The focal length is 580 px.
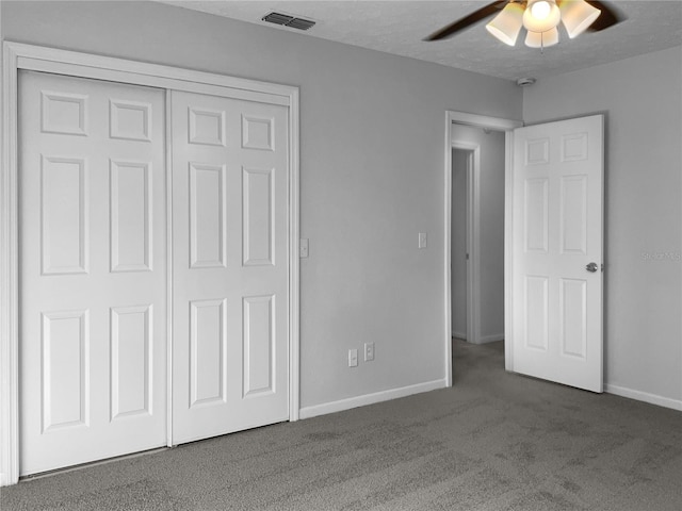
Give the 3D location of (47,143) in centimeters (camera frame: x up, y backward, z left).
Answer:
(55, -287, 145)

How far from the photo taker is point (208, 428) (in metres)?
3.37

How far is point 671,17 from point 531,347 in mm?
2568

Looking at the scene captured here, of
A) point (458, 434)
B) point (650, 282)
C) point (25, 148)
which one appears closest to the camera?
point (25, 148)

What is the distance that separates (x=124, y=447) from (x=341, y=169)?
2113 millimetres

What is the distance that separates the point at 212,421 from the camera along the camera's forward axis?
339 cm

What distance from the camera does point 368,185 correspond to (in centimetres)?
398

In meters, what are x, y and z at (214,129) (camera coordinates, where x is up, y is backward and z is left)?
(0.73, -3.35, 0.73)

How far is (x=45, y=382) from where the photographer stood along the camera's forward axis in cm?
289

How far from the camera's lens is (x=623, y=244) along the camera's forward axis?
4258 millimetres

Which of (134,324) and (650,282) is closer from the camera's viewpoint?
(134,324)

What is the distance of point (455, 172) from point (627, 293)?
8.50ft

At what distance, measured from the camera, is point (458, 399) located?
13.5 ft

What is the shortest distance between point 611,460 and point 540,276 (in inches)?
73.7

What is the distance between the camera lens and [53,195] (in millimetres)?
2891

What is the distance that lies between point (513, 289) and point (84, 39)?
143 inches

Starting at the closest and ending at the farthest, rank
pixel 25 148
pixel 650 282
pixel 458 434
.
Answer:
1. pixel 25 148
2. pixel 458 434
3. pixel 650 282

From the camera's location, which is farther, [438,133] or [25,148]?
[438,133]

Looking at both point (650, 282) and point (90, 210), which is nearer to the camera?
point (90, 210)

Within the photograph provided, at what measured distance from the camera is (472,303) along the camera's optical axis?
625cm

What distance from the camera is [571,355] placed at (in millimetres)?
4461

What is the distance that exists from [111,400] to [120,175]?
3.93 ft

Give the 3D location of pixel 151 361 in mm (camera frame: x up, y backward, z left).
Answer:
(-582, -3189, 1038)
